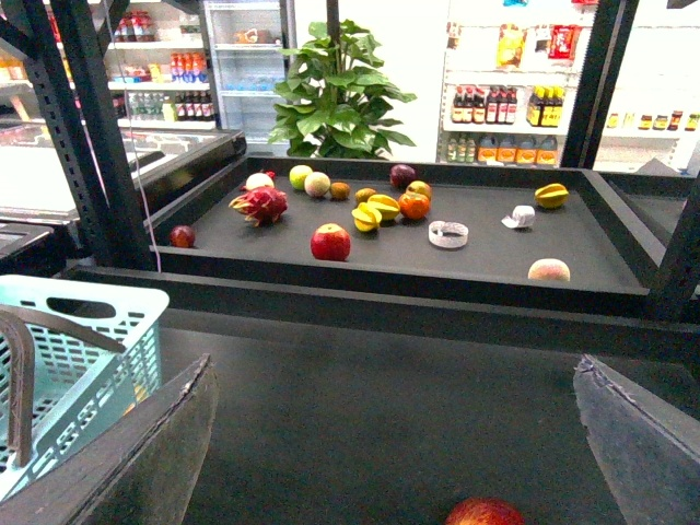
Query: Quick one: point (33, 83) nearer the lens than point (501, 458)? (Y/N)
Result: N.
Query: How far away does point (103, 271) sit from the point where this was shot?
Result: Roughly 0.855 m.
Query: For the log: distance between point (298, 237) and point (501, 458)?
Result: Roughly 0.726 m.
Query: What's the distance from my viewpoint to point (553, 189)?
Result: Roughly 1.309 m.
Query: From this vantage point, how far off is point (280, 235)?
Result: Roughly 1.139 m.
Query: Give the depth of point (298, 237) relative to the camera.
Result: Roughly 1.126 m.
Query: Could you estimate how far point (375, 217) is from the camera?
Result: Roughly 1.132 m.
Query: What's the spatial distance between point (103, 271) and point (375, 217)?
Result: Roughly 0.635 m.
